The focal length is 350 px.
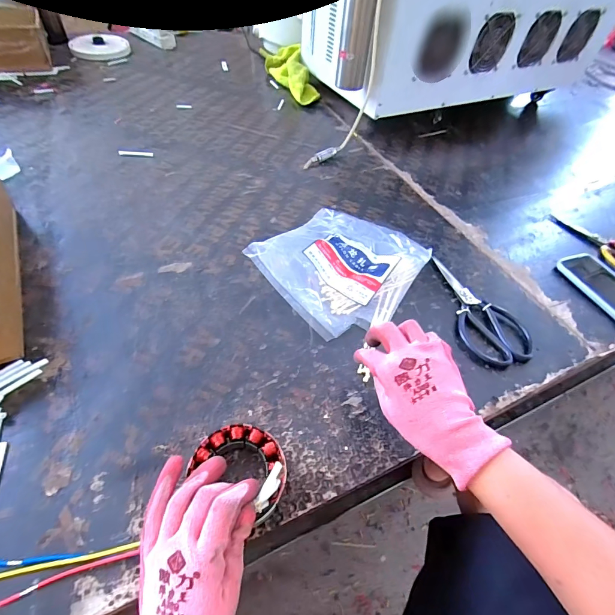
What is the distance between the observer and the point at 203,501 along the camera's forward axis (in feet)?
0.896

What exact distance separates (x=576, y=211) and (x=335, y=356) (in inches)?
25.50

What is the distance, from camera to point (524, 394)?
42.0 cm

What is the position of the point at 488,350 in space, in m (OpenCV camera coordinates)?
(0.239, 0.057, 0.461)

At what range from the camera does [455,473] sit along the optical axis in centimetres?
27.2

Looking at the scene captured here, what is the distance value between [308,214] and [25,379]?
1.506 ft

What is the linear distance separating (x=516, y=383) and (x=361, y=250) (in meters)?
0.275

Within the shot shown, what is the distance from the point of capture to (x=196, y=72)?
1.000m

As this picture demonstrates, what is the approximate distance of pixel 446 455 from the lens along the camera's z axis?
277mm

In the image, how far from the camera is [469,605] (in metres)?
0.349

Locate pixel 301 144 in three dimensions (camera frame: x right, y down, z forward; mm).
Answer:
(-13, -370, 792)

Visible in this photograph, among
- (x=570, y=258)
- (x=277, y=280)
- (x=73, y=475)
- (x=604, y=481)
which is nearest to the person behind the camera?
(x=73, y=475)

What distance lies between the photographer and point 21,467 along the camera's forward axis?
0.324m

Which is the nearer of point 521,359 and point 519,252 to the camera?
point 521,359

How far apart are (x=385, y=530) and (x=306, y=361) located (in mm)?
625

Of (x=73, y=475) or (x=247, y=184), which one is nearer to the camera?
(x=73, y=475)

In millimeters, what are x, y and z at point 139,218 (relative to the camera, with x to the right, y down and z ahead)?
(-275, -146, 575)

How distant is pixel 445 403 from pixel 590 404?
106.0 centimetres

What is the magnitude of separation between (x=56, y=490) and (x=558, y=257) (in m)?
0.757

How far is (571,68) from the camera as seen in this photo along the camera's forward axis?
1.004 meters

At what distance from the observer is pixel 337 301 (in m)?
0.482

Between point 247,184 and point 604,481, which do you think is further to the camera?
point 604,481

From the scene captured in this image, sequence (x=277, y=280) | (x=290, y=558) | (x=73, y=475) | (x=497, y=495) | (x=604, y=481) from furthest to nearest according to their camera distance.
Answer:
(x=604, y=481) → (x=290, y=558) → (x=277, y=280) → (x=73, y=475) → (x=497, y=495)
